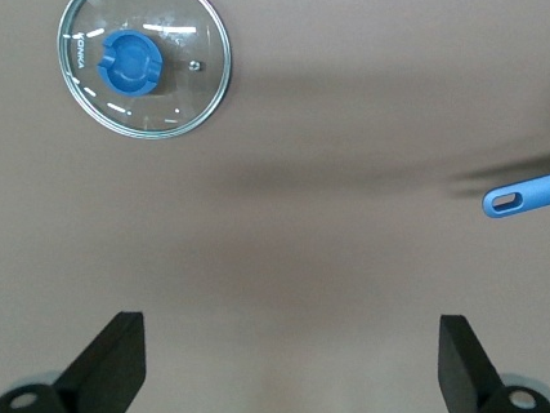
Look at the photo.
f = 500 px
Relative to the gripper's fingertips, the lid is positioned 15.4 centimetres left, 11.1 centimetres up and 29.8 centimetres forward.
